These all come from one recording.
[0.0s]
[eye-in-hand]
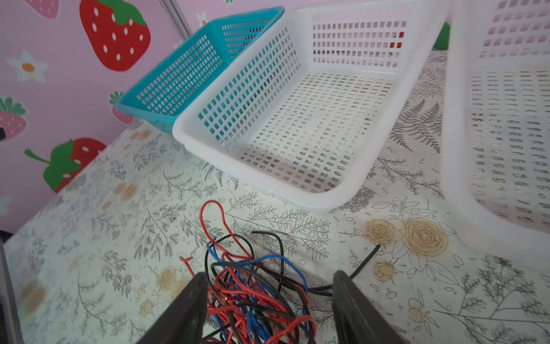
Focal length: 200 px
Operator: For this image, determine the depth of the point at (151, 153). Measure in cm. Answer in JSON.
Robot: {"estimate_cm": 47.0}
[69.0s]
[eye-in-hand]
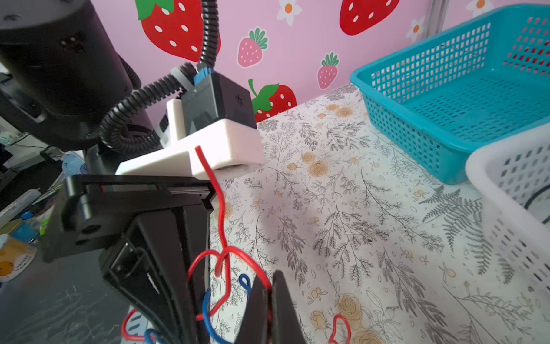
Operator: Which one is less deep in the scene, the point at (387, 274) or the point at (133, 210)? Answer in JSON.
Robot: {"estimate": "point at (133, 210)"}
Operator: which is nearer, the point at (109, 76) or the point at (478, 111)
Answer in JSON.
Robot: {"estimate": "point at (109, 76)"}
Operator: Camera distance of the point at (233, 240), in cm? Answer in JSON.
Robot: {"estimate_cm": 35.1}
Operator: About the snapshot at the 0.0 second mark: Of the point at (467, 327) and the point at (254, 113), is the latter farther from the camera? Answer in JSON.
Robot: {"estimate": true}
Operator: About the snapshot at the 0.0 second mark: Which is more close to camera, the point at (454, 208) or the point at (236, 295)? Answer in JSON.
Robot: {"estimate": "point at (454, 208)"}
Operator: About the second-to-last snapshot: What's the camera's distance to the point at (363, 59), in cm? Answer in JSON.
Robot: {"estimate_cm": 37.2}
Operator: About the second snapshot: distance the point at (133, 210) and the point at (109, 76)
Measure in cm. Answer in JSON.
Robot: {"estimate_cm": 8.9}
